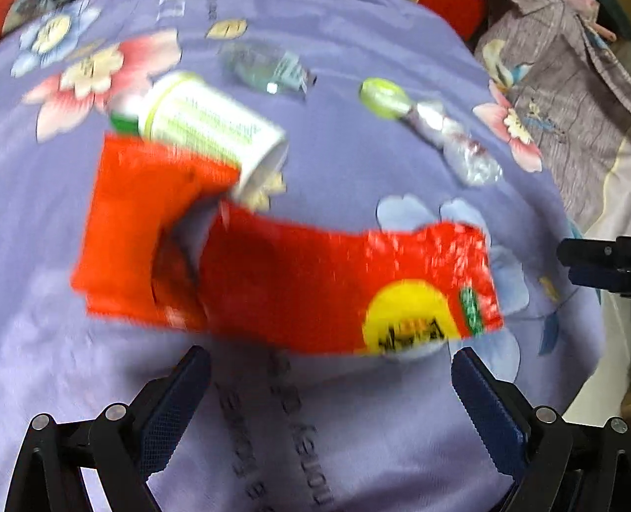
pixel (134, 243) camera distance ... 11.5 centimetres
lens-to-pixel (193, 40) distance ... 22.7 centimetres
lens-to-pixel (365, 470) distance ... 13.4 centimetres
